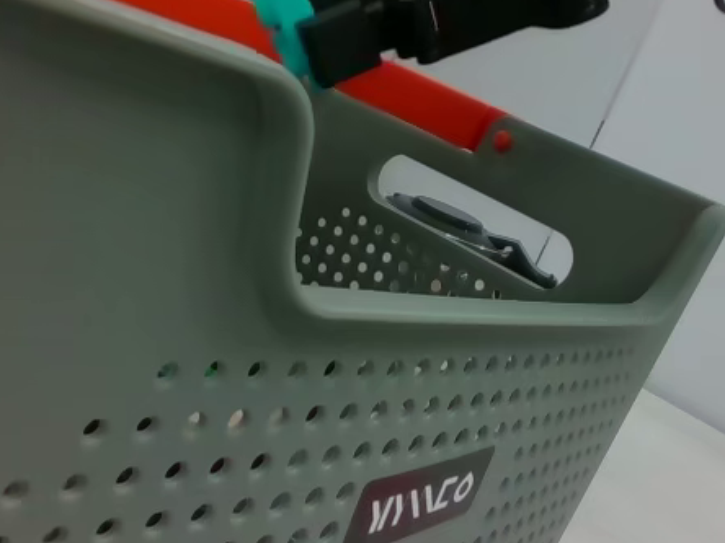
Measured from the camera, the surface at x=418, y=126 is forty-seven centimetres away.
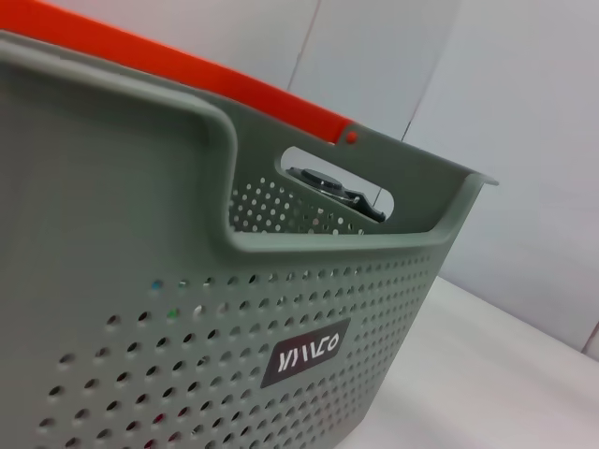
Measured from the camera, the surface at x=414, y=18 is eighty centimetres away.
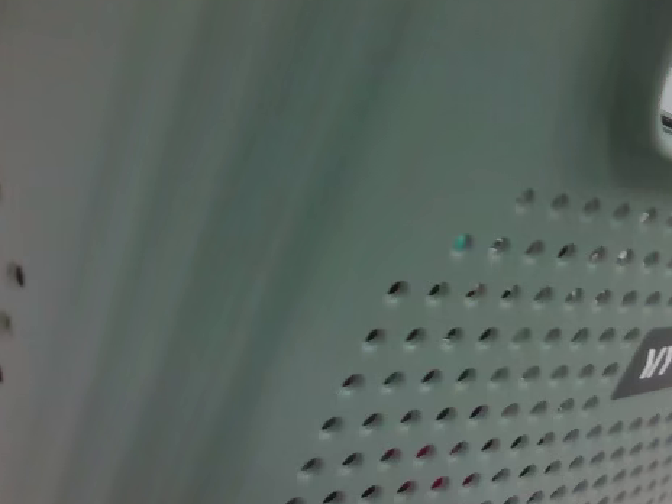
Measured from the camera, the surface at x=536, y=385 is twenty centimetres away.
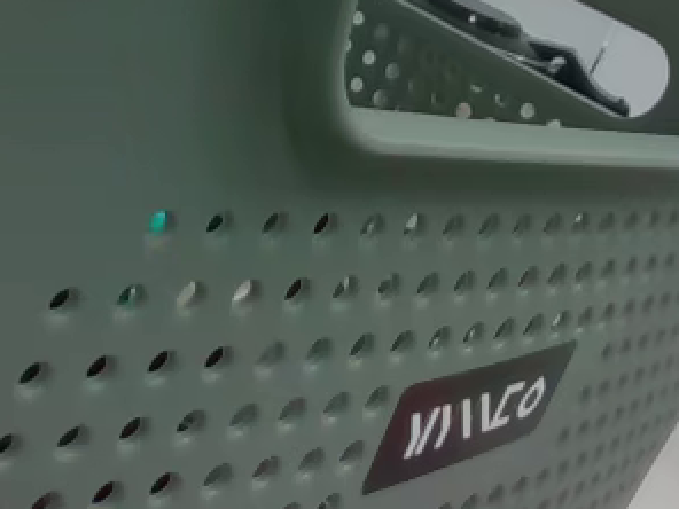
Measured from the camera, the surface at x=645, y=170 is twenty-three centimetres away.
